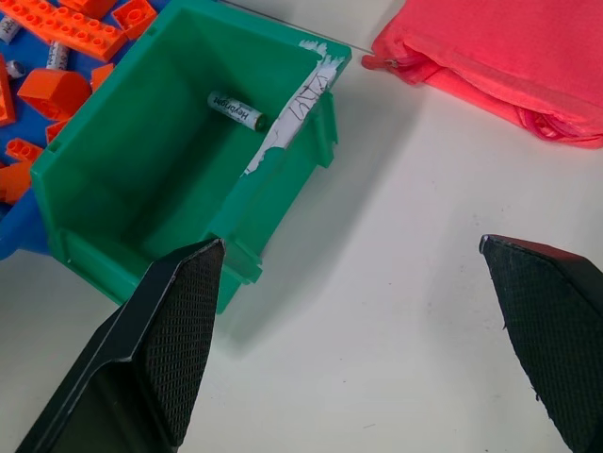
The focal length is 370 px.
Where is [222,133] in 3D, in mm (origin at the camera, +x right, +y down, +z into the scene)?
(-56, -70, 283)

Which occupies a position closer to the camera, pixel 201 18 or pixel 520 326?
pixel 520 326

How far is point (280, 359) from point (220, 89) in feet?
0.648

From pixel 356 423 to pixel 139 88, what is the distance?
0.776ft

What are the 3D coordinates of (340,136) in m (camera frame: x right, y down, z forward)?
(0.031, -0.065, 0.270)

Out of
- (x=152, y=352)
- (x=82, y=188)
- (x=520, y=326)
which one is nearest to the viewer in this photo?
(x=152, y=352)

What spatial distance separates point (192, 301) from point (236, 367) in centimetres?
16.3

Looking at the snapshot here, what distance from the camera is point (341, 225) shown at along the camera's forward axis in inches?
9.77

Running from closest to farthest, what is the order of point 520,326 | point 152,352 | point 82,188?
point 152,352, point 520,326, point 82,188

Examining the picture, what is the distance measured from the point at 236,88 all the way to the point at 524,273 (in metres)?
0.236

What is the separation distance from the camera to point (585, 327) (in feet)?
0.213

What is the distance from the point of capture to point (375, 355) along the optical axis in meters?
0.217

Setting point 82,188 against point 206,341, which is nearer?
point 206,341

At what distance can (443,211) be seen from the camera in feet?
0.791

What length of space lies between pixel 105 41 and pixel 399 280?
30.3cm

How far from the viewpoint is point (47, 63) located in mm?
317

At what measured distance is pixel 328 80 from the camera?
7.69 inches

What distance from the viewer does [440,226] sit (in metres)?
0.238

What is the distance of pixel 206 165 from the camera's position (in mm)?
276

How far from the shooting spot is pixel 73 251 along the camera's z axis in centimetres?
22.5

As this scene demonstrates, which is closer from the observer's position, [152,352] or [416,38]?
[152,352]

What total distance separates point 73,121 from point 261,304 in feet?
0.503

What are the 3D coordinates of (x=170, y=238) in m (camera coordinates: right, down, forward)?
(-0.088, 0.009, 0.259)
